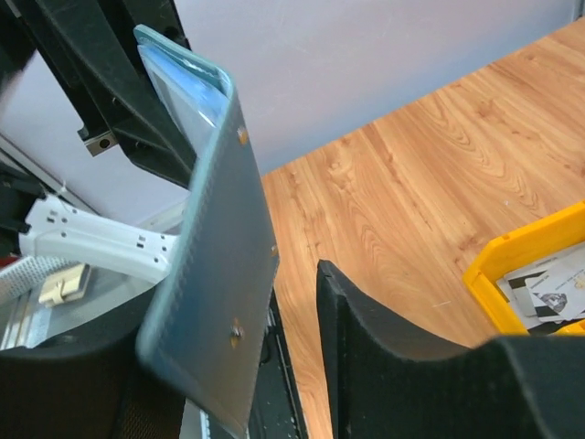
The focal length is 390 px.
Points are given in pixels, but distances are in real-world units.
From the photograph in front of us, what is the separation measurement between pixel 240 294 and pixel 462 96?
696 mm

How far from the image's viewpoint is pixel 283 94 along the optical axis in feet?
2.349

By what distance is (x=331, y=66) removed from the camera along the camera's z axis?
69.7 centimetres

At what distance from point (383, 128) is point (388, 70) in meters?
0.106

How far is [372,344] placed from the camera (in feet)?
0.236

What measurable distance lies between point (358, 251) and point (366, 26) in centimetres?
37.8

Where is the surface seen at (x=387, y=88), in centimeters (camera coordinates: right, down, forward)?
(18.0, -25.0, 75.4)

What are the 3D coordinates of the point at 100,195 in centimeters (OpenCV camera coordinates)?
(-38.9, -4.9, 77.5)

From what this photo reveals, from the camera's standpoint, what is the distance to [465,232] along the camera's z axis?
547 mm

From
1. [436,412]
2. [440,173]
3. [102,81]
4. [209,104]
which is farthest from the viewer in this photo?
[440,173]

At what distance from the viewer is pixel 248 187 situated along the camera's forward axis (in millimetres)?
138

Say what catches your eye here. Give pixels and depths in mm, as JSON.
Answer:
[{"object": "yellow bins", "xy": [541, 233], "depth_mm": 441}]

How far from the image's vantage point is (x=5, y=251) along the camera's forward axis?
0.423 m

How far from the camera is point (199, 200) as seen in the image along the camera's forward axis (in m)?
0.100

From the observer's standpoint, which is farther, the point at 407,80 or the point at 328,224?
the point at 407,80

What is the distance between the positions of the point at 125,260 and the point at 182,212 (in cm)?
35.3

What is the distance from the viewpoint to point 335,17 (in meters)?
0.640

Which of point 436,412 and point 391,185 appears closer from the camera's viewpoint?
point 436,412
